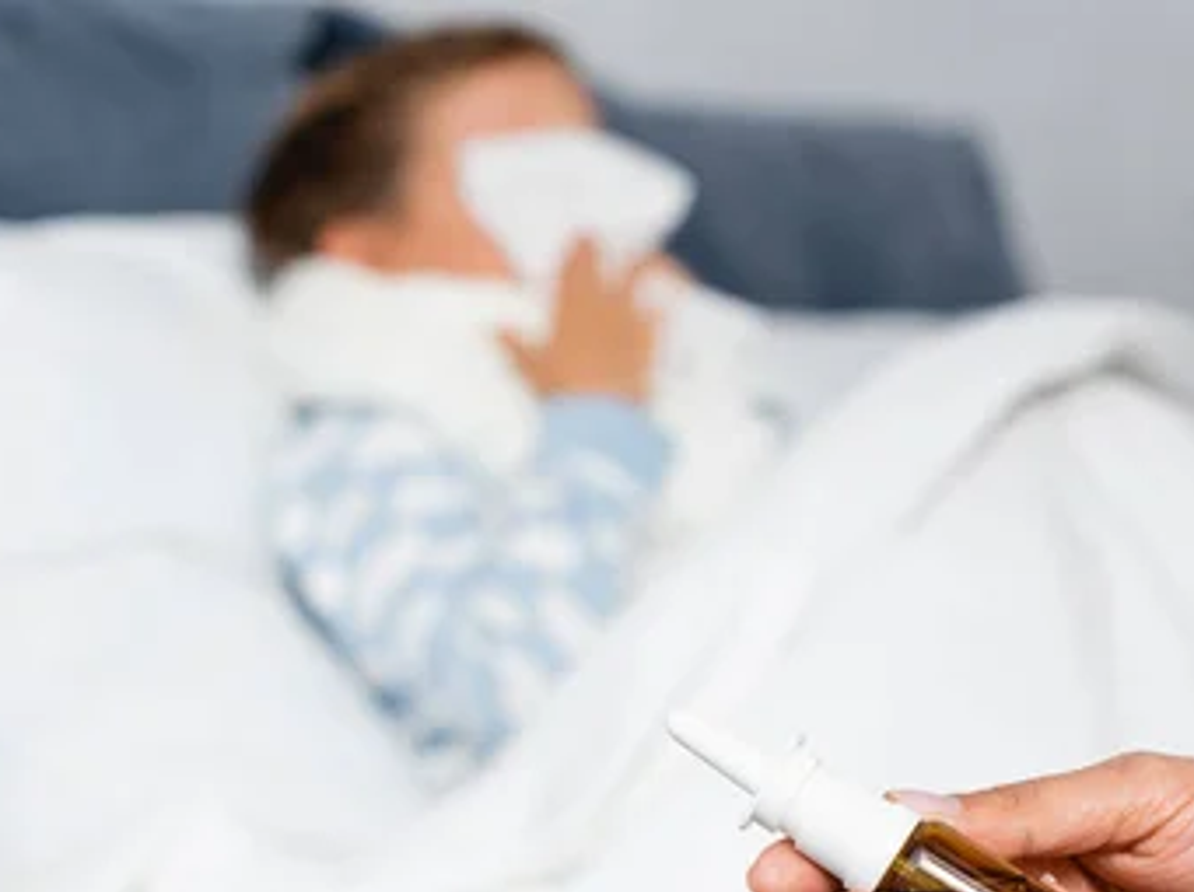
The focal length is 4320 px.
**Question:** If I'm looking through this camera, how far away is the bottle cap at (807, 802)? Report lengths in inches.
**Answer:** 41.9 inches

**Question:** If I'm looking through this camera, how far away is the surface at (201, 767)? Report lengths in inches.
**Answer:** 61.5 inches

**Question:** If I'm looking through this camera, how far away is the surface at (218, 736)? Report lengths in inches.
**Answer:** 62.1 inches

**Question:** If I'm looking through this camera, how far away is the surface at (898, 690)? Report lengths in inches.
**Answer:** 55.3 inches

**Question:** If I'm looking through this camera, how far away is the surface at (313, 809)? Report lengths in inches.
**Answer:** 61.9 inches

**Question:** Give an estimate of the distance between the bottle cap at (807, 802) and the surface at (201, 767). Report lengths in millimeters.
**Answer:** 530 millimeters

